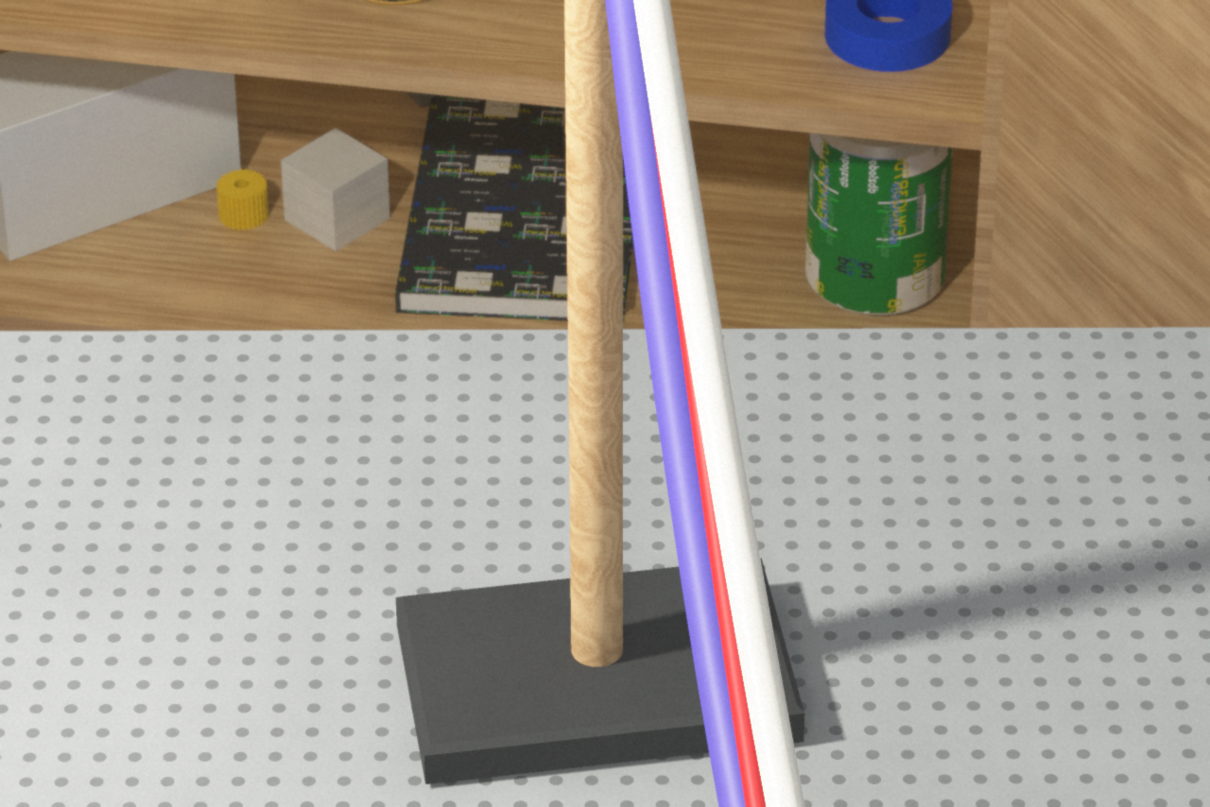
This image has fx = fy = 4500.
From where this photo was taken, how far away is the surface at (701, 163)?
[A] 2.47 metres
[B] 4.96 metres
Answer: A
Is the surface at (220, 190) at a shallower depth than the surface at (828, 680)?
[A] No
[B] Yes
Answer: A
What's the depth of the surface at (463, 746) in this frame?
[A] 1.24 metres
[B] 0.64 metres
Answer: A
Am I right that the surface at (1018, 253) is closer to the camera than the surface at (461, 776), or not?
[A] Yes
[B] No
Answer: B
Distance, the surface at (220, 190) to the surface at (463, 746)?
[A] 2.13 metres
[B] 1.21 metres
Answer: B
distance from camera to the surface at (309, 748)?
[A] 1.25 metres
[B] 0.27 metres
[C] 2.69 metres
[D] 0.59 metres
Answer: A
